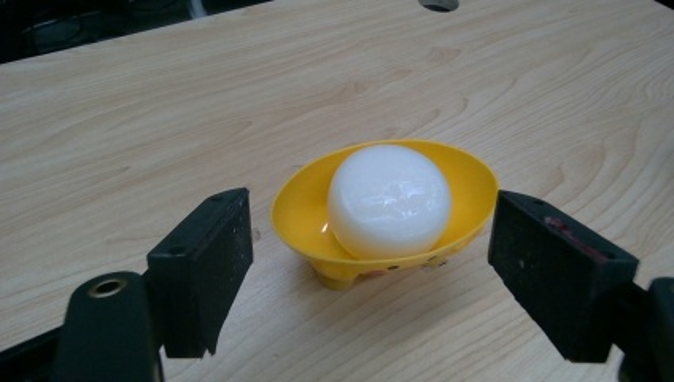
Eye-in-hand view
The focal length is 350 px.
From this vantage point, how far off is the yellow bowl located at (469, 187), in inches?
I'd estimate 8.1 in.
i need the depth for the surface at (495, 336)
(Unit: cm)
It's about 20.1 cm away.
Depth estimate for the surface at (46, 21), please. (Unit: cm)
The camera is 149.4 cm from the surface at (46, 21).
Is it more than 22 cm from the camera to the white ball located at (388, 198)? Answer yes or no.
No
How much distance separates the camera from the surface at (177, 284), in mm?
About 66 mm from the camera.
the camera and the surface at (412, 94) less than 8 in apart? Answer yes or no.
No
